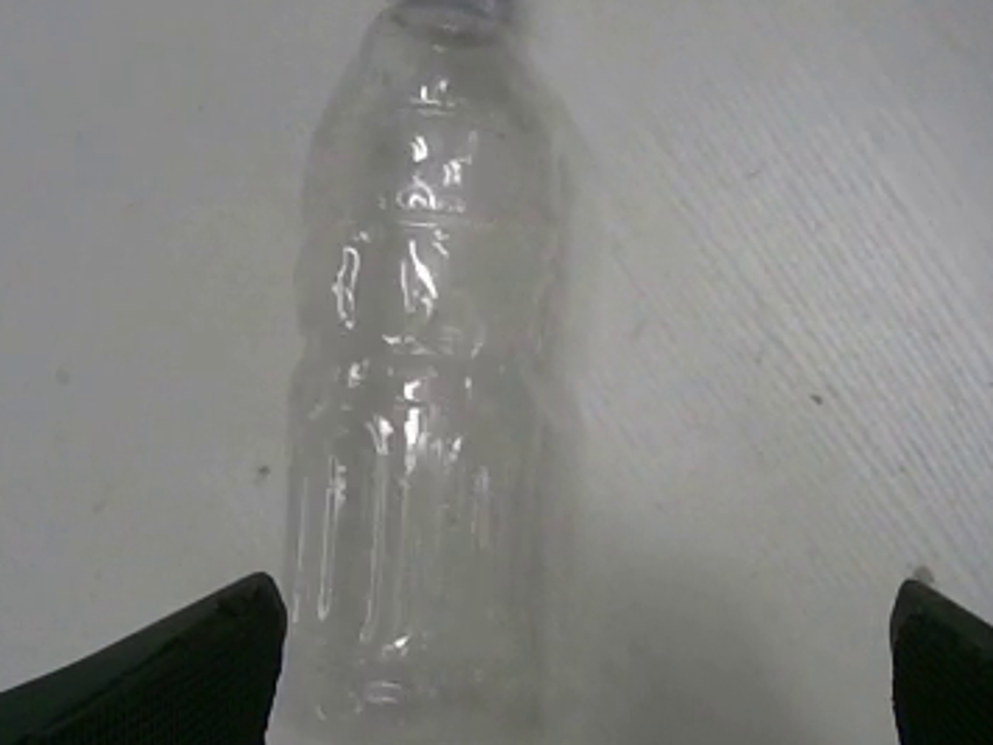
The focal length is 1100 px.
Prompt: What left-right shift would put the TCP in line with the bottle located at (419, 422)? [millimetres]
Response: 54 mm left

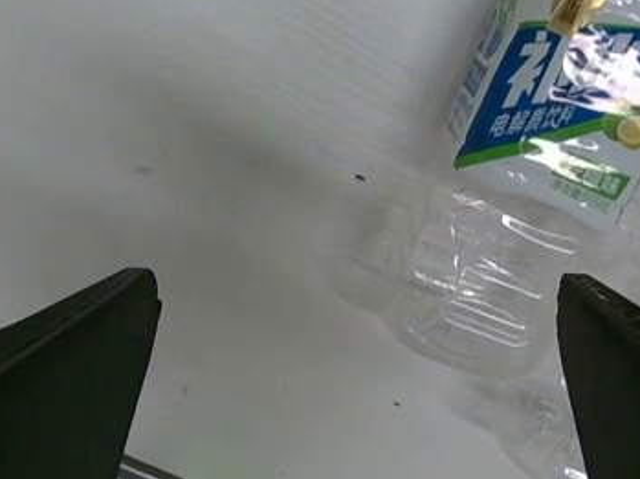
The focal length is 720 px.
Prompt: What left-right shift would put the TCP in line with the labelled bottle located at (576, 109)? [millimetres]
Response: 66 mm right

